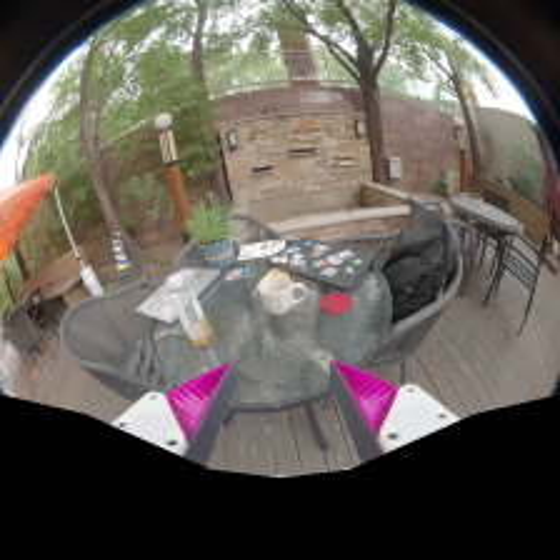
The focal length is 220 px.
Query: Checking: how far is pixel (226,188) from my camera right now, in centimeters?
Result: 318.9 centimeters
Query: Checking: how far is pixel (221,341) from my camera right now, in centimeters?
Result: 55.6 centimeters
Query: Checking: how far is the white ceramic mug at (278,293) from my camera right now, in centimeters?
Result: 55.8 centimeters
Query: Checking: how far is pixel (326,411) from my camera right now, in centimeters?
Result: 118.8 centimeters
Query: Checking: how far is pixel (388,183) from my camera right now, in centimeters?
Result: 334.3 centimeters
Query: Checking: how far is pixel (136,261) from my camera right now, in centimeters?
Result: 273.4 centimeters
